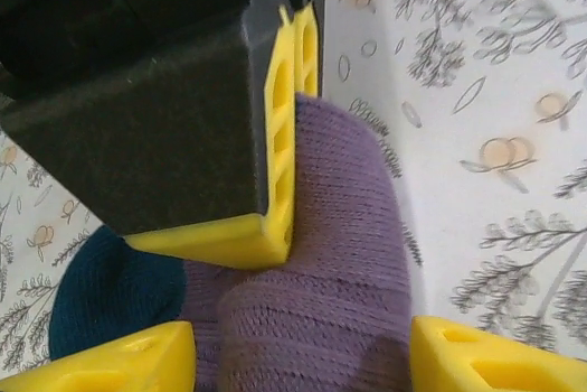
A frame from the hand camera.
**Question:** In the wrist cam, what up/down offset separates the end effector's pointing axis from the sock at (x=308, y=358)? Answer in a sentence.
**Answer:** Measured in the wrist cam image, the sock at (x=308, y=358)'s vertical distance from the end effector's aim line is 0.1 inches down.

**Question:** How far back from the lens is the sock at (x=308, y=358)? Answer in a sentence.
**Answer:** By my estimate, the sock at (x=308, y=358) is 3.6 inches from the camera.

